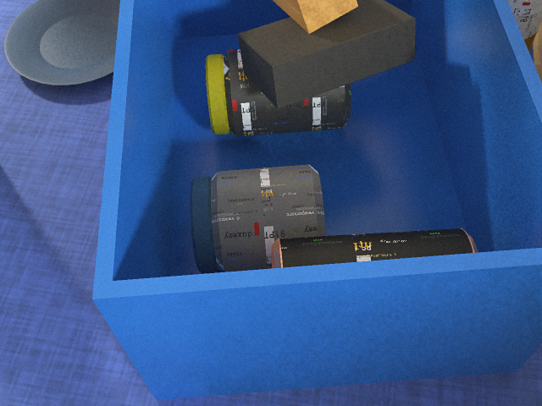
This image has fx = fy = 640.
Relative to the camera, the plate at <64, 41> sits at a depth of 663 mm.
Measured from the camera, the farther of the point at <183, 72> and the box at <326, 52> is the point at <183, 72>.
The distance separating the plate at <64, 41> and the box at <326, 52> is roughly 326 mm.
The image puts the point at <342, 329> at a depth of 371 mm.
